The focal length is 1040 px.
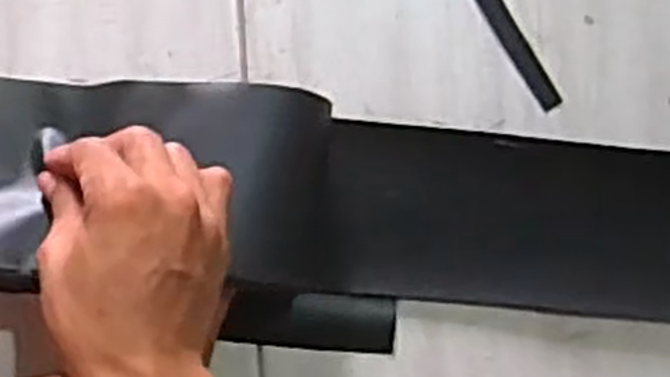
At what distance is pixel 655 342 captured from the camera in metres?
0.621

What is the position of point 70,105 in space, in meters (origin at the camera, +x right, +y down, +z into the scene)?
(-0.133, -0.042, 0.518)

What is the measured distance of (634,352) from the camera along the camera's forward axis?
619mm

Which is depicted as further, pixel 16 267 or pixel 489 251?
pixel 489 251

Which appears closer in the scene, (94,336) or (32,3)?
(94,336)

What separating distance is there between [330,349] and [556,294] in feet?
0.447

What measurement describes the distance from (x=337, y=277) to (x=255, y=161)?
85mm

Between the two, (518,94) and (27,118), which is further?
(518,94)

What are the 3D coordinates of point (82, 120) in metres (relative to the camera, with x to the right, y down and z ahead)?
(-0.127, -0.034, 0.519)

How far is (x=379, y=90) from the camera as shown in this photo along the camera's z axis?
23.76 inches

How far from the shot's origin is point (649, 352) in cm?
62.1

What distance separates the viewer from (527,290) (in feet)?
2.018

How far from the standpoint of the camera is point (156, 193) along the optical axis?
0.437m

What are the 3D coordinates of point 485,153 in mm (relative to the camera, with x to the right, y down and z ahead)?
(87, -20, 610)

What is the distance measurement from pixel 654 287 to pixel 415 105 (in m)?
0.177

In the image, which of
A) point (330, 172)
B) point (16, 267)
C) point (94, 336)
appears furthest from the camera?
point (330, 172)

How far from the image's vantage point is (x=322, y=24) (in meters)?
0.601

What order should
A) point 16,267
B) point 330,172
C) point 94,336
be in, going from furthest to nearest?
point 330,172, point 16,267, point 94,336

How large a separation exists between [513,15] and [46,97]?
0.901ft

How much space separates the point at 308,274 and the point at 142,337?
161mm

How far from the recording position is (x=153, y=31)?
0.590 meters

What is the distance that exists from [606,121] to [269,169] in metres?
0.209

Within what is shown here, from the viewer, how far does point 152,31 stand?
59.0 centimetres
